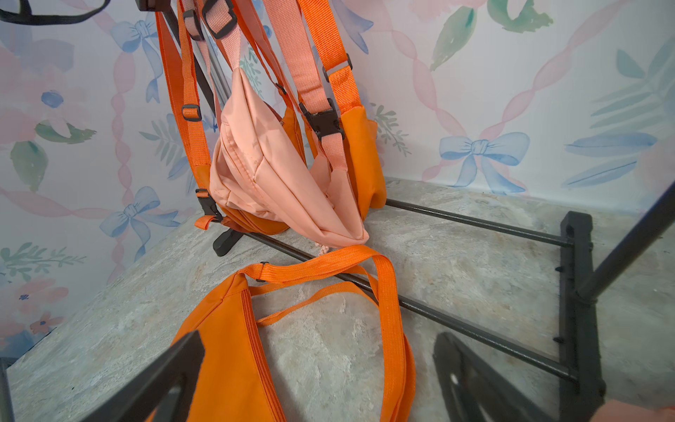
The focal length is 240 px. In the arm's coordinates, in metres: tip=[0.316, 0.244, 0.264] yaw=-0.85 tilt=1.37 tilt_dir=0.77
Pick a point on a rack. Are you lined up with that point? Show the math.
Rack: pixel (475, 222)
Spot straight below the gripper: below the image
Gap right in the image ≈ 0.219 m
Gap up in the image ≈ 0.274 m
Image right, in the arm's axes = (cos(yaw), sin(yaw)) = (cos(-0.85), sin(-0.85)) = (0.660, -0.751)
Image up, in the arm's axes = (-sin(yaw), cos(yaw)) = (0.751, 0.660)
Move = gap right × image right + gap up × image up = 0.219 × (0.660, -0.751) + 0.274 × (0.751, 0.660) = (0.350, 0.016) m
Goal = tip + move = (0.316, 0.244) + (0.350, 0.016) = (0.666, 0.260) m
Distance to move = √(0.350² + 0.016²) = 0.350 m
Lined up (within 0.02 m)? 0.350 ≥ 0.02, so no
